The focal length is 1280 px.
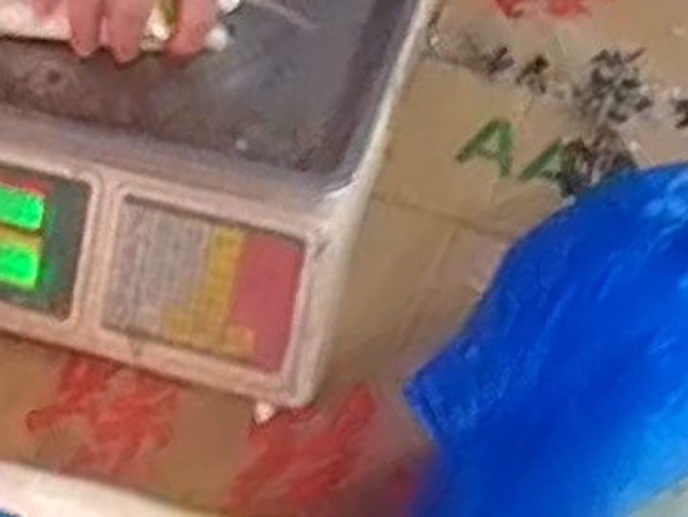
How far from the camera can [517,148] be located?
77.4cm

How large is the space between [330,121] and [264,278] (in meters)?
0.09

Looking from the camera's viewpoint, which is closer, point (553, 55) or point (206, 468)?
point (206, 468)

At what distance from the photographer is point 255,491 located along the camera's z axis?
0.66 m

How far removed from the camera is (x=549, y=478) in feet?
1.47

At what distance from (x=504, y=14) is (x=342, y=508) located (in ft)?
1.19

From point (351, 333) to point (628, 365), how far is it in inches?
10.48

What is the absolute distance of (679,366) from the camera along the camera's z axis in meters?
0.44

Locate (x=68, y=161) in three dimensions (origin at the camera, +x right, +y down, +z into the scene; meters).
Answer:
(-0.145, -0.051, 0.666)

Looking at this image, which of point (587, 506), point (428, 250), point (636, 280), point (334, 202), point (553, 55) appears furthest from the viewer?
point (553, 55)

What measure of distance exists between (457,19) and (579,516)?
0.48 meters

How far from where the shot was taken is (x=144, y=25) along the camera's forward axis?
2.162 feet

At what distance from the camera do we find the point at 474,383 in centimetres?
48.5

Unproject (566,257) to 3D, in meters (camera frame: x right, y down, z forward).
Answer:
(0.087, -0.001, 0.507)

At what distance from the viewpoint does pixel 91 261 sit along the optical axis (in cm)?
67.8

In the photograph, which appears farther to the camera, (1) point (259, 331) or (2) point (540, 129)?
(2) point (540, 129)

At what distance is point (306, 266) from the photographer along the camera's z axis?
2.141ft

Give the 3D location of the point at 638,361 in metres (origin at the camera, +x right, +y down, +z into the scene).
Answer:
(0.101, 0.035, 0.448)

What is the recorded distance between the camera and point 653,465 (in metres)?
0.43

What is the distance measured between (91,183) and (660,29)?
39.4cm

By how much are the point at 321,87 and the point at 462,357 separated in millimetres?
221

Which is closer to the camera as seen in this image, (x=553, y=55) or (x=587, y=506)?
(x=587, y=506)

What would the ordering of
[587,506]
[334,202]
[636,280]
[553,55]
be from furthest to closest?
1. [553,55]
2. [334,202]
3. [636,280]
4. [587,506]
